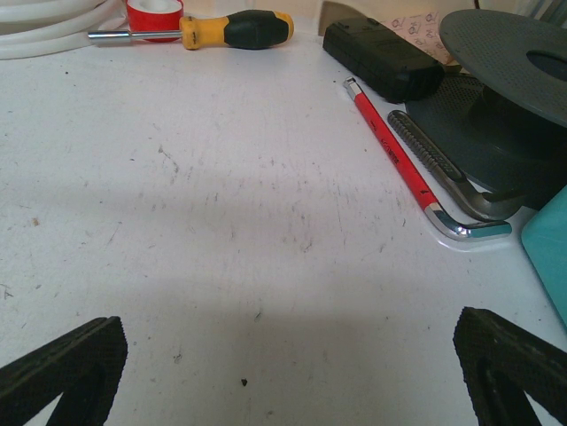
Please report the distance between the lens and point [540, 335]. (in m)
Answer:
It's roughly 0.190m from the lens.
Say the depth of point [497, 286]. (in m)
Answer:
The camera is 0.207m from point [497, 286].
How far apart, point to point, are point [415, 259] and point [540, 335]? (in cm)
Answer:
About 7.7cm apart.
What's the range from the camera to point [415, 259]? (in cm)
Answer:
Point [415, 259] sits about 20.9cm away.
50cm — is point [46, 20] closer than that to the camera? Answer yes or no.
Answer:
yes
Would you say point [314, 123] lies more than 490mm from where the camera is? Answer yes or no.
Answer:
no
